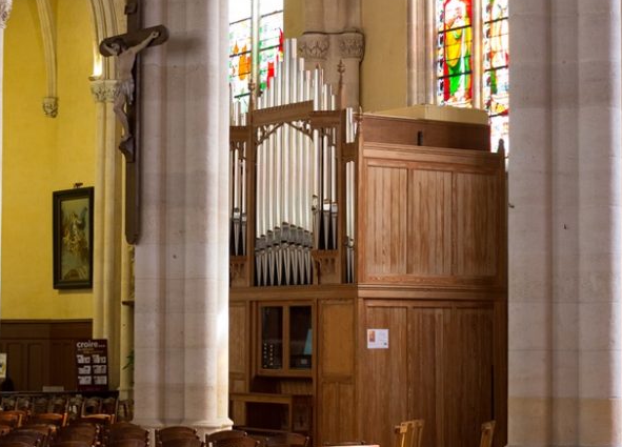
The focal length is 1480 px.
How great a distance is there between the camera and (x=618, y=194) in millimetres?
12713

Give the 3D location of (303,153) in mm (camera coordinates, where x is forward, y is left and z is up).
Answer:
(20373, 101, 967)

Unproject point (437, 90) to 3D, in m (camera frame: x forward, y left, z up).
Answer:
(27.48, -2.33, 2.45)

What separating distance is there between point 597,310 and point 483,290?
781 centimetres

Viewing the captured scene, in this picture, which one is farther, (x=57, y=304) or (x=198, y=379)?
(x=57, y=304)

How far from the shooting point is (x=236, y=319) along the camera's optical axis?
69.3ft

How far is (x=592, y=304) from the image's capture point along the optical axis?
12503 millimetres

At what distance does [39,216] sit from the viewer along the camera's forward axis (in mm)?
37952

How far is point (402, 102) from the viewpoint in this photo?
27.7 m

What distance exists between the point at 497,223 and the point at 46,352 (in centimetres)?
1879

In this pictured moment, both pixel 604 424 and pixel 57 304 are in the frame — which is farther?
pixel 57 304

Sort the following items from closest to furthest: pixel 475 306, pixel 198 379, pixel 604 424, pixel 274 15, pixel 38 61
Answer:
pixel 604 424 < pixel 198 379 < pixel 475 306 < pixel 274 15 < pixel 38 61

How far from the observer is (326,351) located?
19.7 meters

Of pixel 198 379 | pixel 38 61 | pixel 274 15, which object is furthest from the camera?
pixel 38 61

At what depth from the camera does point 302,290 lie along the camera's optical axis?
66.2ft

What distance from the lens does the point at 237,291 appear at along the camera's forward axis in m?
21.1

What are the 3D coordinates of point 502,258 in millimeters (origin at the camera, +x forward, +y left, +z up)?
(20560, -2645, -480)

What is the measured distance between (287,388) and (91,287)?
52.5ft

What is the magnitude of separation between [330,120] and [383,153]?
88 centimetres

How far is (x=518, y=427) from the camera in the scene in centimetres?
1260

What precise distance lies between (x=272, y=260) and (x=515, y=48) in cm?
836

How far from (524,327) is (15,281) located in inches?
1051

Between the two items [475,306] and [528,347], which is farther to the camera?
[475,306]
